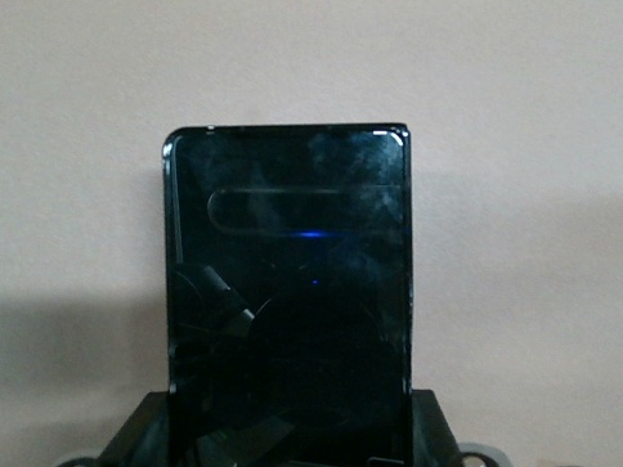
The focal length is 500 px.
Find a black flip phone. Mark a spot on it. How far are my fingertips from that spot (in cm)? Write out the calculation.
Where the fingertips would meet: pixel (291, 408), depth ≈ 16.4 cm
Black flip phone: pixel (288, 218), depth ≈ 13.8 cm
Forward = object depth − fingertip depth = 13.8 − 16.4 = -2.6 cm
Right of the fingertips ≈ 0.1 cm
Down from the fingertips ≈ -6.3 cm
Distance = √(forward² + right² + down²) = √((-2.6)² + 0.1² + (-6.3)²) = 6.8 cm
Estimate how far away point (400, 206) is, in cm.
13.7
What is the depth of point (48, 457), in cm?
17.0
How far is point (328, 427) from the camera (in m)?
0.139
